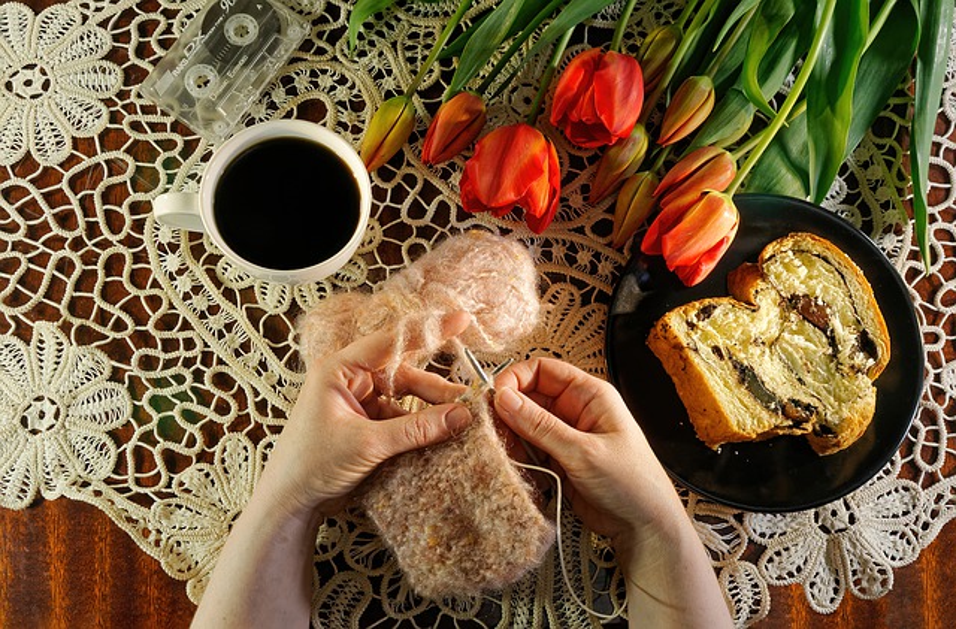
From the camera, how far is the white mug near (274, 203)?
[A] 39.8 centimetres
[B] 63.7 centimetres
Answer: B
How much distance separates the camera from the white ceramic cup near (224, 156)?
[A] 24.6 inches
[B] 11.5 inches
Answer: A
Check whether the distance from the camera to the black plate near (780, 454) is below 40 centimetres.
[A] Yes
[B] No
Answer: B
